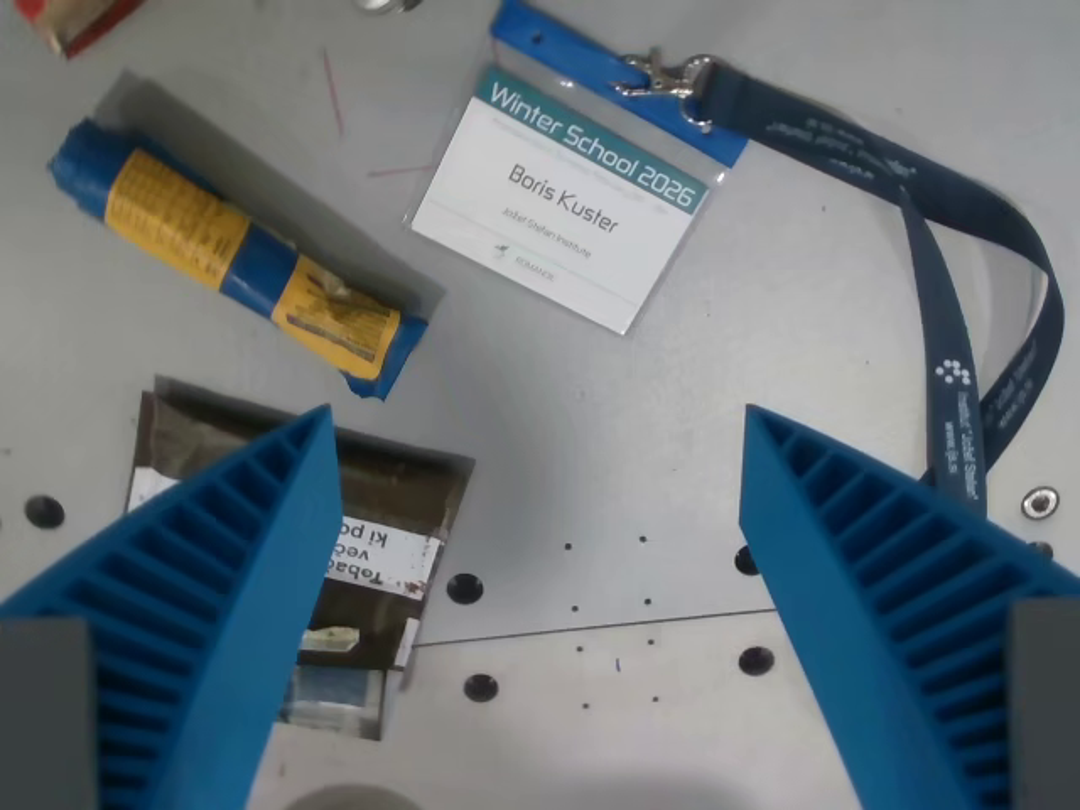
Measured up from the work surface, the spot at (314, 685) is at 0.9 in.
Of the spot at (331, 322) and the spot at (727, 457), the spot at (331, 322) is higher.
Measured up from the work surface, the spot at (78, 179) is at 1.3 in.
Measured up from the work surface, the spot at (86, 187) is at 1.3 in.
